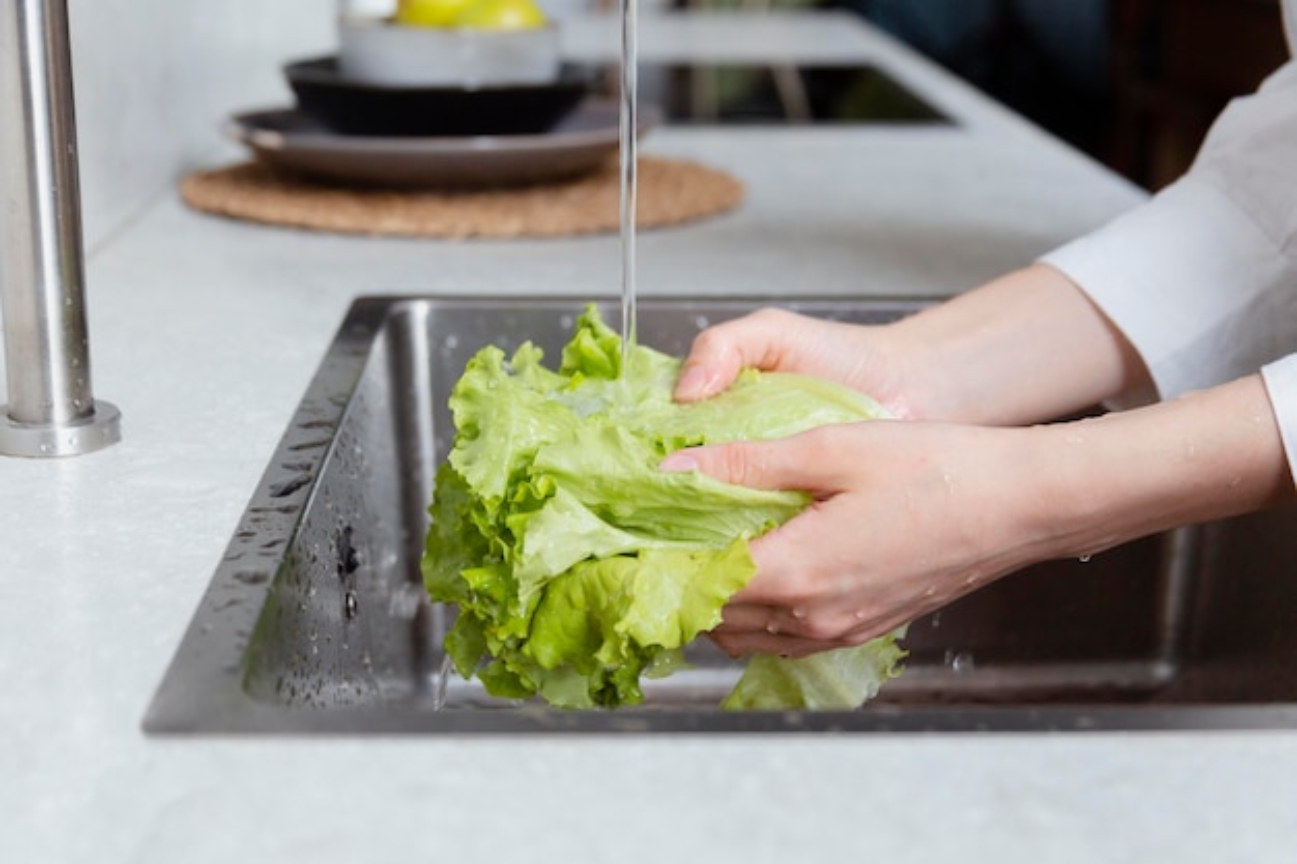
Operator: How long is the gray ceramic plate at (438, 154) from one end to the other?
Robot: 0.29 metres
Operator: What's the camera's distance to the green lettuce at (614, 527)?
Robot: 1.15 metres
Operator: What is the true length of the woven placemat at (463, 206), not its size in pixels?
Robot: 0.38 metres
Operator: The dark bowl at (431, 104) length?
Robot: 0.19 metres
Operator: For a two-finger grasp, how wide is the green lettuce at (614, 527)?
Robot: 0.21 metres
